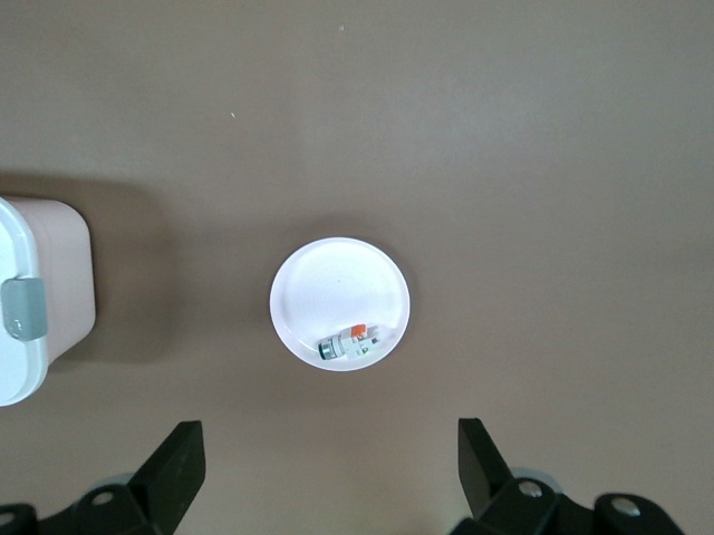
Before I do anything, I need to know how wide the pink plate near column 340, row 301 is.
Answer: Best guess: 0.185 meters.
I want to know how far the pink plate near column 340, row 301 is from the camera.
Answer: Around 0.579 meters.
